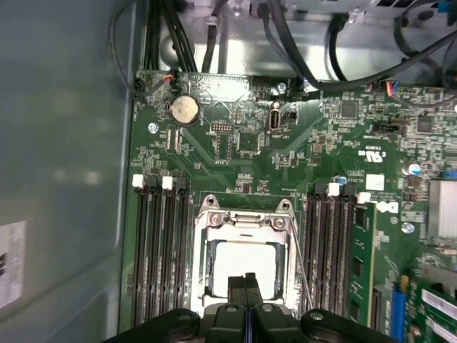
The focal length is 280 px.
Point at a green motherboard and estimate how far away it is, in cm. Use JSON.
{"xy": [354, 157], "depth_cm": 21.1}
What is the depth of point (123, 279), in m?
0.209
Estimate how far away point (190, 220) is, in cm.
21.0
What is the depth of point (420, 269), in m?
0.209
